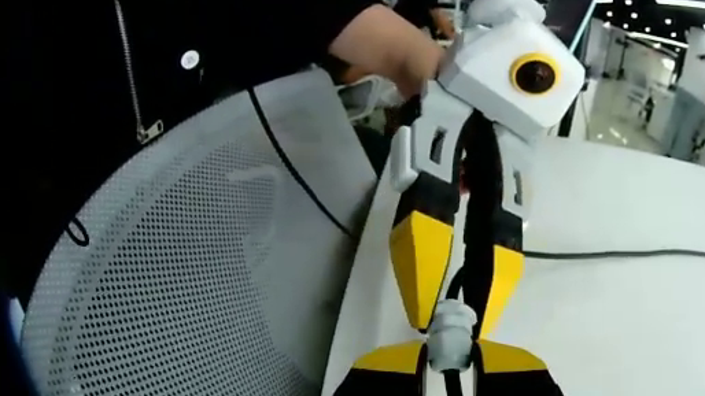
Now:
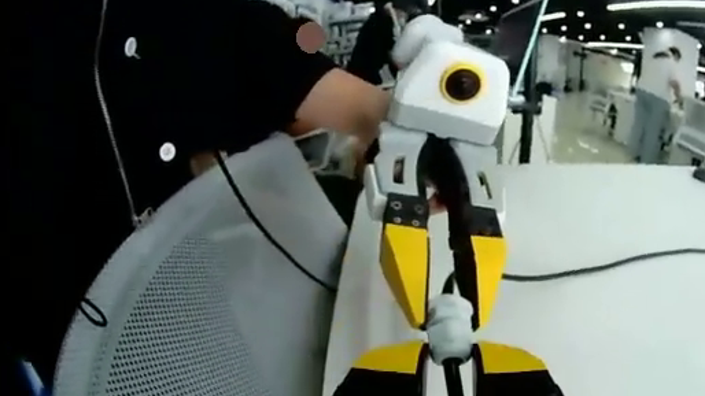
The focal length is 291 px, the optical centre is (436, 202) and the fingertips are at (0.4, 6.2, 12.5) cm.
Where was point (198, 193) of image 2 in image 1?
[216, 119]
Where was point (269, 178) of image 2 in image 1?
[300, 112]
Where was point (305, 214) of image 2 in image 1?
[334, 154]
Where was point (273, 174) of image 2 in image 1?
[305, 109]
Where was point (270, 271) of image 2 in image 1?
[291, 209]
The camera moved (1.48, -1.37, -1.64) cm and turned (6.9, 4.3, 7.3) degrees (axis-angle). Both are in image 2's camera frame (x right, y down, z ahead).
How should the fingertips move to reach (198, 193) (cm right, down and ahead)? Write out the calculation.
In image 1: (216, 119)
Lens distortion: too large to triangulate
Depth: about 17.9 cm
Right of the camera: about -19.5 cm
Down from the camera: about -0.7 cm
Offset = (right, down, depth) - fingertips = (-19.5, -0.7, 17.9) - (0.4, 6.2, 12.5) = (-19.9, -6.9, 5.4) cm
Between the fingers? no
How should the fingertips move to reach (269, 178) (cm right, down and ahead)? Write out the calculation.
In image 1: (300, 112)
Lens distortion: too large to triangulate
Depth: about 27.9 cm
Right of the camera: about -18.2 cm
Down from the camera: about -2.6 cm
Offset = (right, down, depth) - fingertips = (-18.2, -2.6, 27.9) - (0.4, 6.2, 12.5) = (-18.6, -8.8, 15.4) cm
Between the fingers? no
